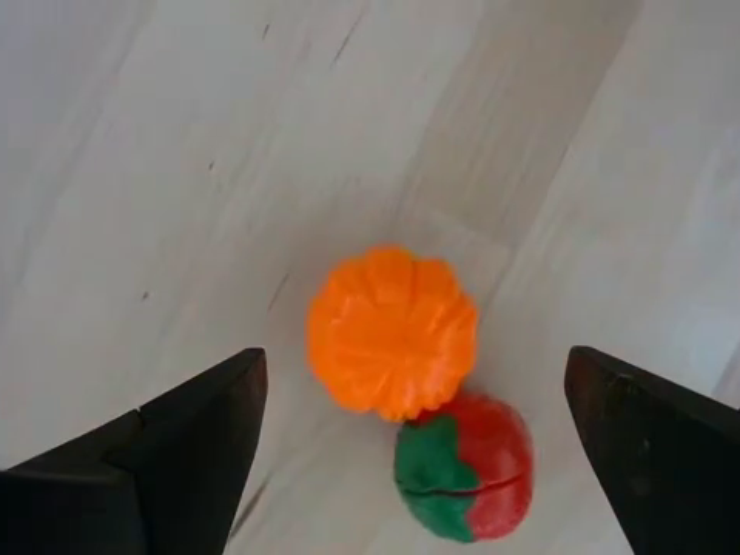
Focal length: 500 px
(1) Is the red tomato seen at <461, 466> or pixel <433, 211> the nearer one? Return JSON.
Solution: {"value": "red tomato seen at <461, 466>"}
(2) How much larger is the depth of pixel <514, 356> than that of pixel <110, 520> (m)? A rough figure will do. Return JSON.
Solution: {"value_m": 0.11}
(3) If you measured straight from pixel <514, 356> to the red tomato seen at <461, 466> with a ruler, what would you get (m)? A rough figure will do. Return JSON.
Solution: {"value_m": 0.05}
(4) Depth reading at the orange pumpkin seen at <392, 330> (m)? A rough figure will do. Return JSON.
Solution: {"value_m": 0.13}
(5) the camera and pixel <603, 74> less than 0.07m apart? Return JSON.
Solution: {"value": false}
(6) For this image, determine the depth of pixel <255, 90>. Report lengths in m. A rough figure will do. Return JSON.
Solution: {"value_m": 0.15}
(7) How far is pixel <565, 26> from where the picture was taken (m)? A rough figure will do. Return JSON.
Solution: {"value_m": 0.16}
